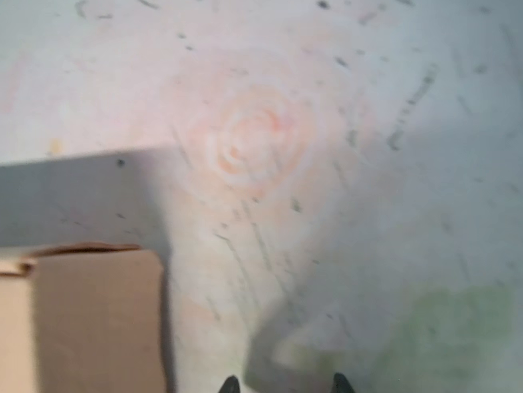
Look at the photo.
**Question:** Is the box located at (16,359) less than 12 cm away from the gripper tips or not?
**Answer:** yes

